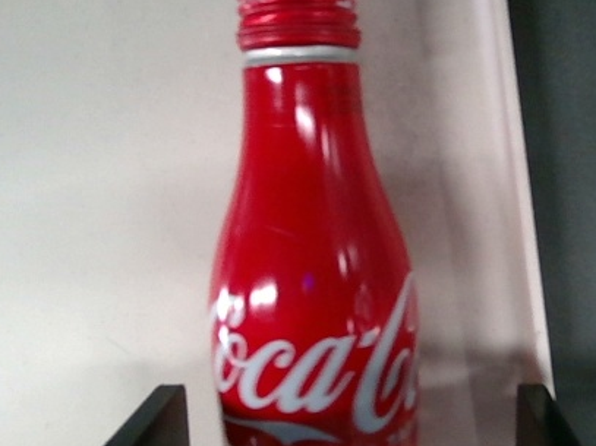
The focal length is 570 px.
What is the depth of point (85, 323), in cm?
20.8
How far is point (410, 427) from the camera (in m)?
0.148
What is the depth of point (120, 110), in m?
0.190
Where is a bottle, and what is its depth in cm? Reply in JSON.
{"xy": [317, 288], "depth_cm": 12.7}
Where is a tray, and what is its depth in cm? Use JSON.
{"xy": [53, 144], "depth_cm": 19.9}
